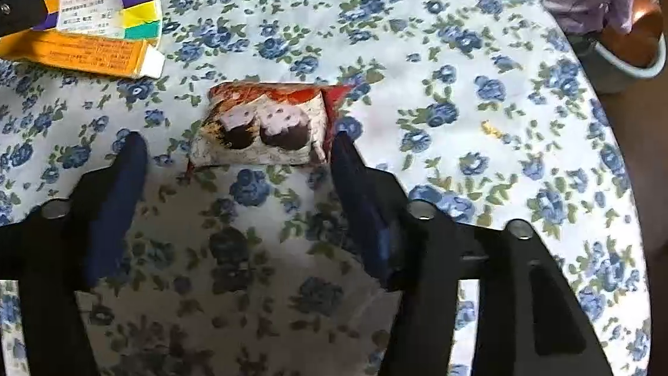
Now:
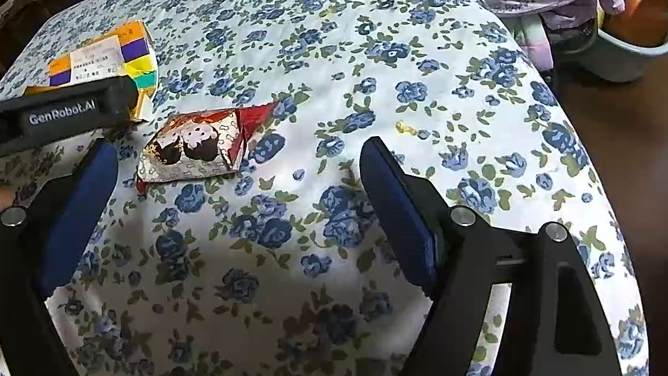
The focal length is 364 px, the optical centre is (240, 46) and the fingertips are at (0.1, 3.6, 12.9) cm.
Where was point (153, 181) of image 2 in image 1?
[203, 164]
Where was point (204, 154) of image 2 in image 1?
[287, 143]
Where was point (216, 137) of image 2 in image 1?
[306, 123]
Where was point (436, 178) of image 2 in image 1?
[518, 186]
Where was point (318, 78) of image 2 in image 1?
[390, 55]
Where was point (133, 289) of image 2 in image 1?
[182, 297]
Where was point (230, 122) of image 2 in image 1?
[319, 105]
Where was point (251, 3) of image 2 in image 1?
out of view
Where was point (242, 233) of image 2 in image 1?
[321, 235]
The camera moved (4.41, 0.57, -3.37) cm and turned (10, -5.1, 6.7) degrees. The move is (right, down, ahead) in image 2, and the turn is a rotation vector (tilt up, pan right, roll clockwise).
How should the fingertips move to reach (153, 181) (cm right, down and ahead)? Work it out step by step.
In image 1: (203, 164)
Lens distortion: small
Without the rotation = (203, 164) rotated by (-10, 5.1, -6.7) degrees = (253, 240)
Shift in x = 253 - 153 = 100 px
Pixels from centre = 253 - 240 = 13 px
Depth = (focal length * move right - pixels from centre * move ahead) / shift = (364 * 4.41 - 13 * (-3.37)) / 100 = (1605.24 - (-43.81)) / 100 = 1649.05 / 100 = 16.5 cm
Right of the camera ≈ -4.2 cm
Down from the camera ≈ 6.5 cm
Offset = (right, down, depth) - fingertips = (-4.2, 6.5, 16.5) - (0.1, 3.6, 12.9) = (-4.3, 2.9, 3.6) cm
Would the fingertips close on that exact spot? no
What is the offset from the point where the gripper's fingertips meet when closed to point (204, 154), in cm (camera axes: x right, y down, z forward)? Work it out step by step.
In image 1: (287, 143)
Lens distortion: small
Without the rotation = (287, 143) rotated by (-10, 5.1, -6.7) degrees = (341, 209)
Shift in x = 341 - 204 = 137 px
Pixels from centre = 341 - 240 = 101 px
Depth = (focal length * move right - pixels from centre * move ahead) / shift = (364 * 4.41 - 101 * (-3.37)) / 137 = (1605.24 - (-340.37)) / 137 = 1945.61 / 137 = 14.2 cm
Right of the camera ≈ -1.5 cm
Down from the camera ≈ 4.4 cm
Offset = (right, down, depth) - fingertips = (-1.5, 4.4, 14.2) - (0.1, 3.6, 12.9) = (-1.6, 0.8, 1.3) cm
Would the fingertips close on that exact spot? maybe
